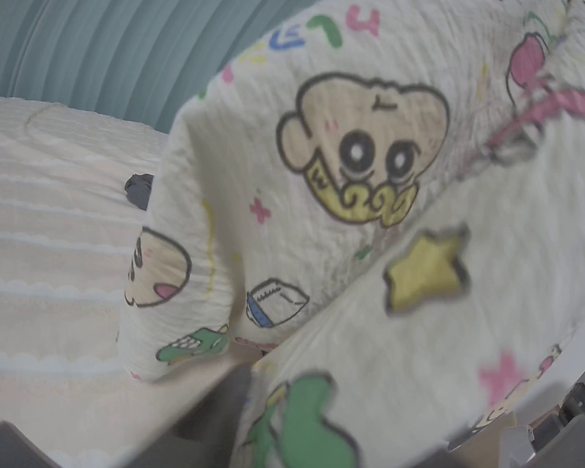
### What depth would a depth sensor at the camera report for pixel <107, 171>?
33.8 cm

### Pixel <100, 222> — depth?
23.3 cm

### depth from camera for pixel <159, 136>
78.7 cm

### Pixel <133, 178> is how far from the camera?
33.3 cm

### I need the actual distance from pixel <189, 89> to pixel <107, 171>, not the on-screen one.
109.9 cm

